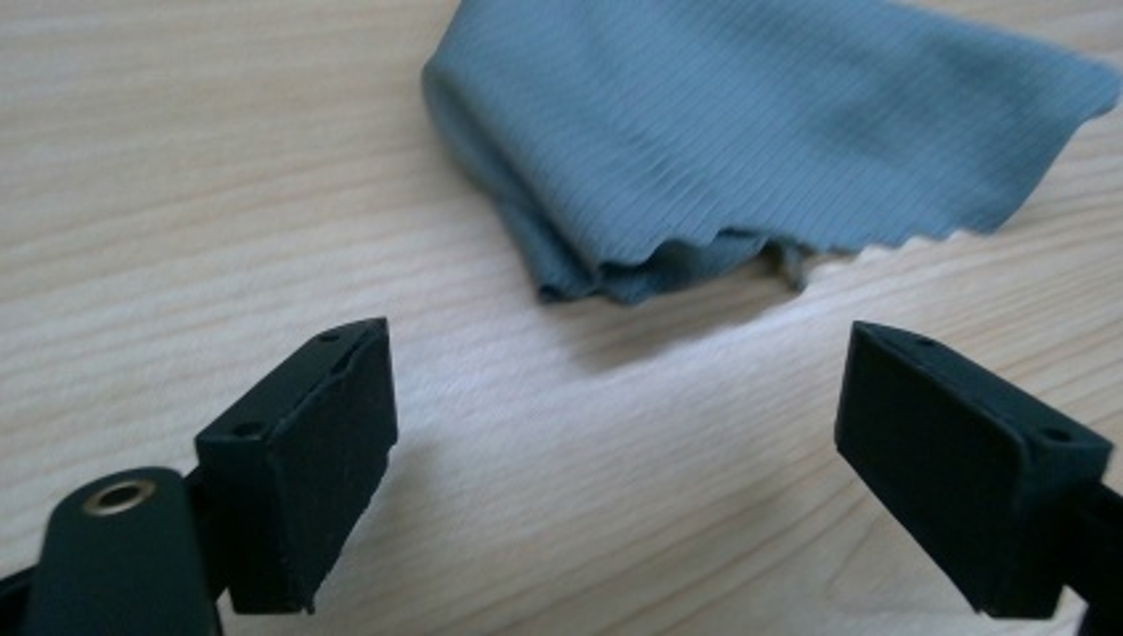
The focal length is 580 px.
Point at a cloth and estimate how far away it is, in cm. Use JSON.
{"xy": [756, 131], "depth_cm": 14.9}
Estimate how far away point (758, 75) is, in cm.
15.1
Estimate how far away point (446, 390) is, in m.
0.115
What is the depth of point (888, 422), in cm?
8.2
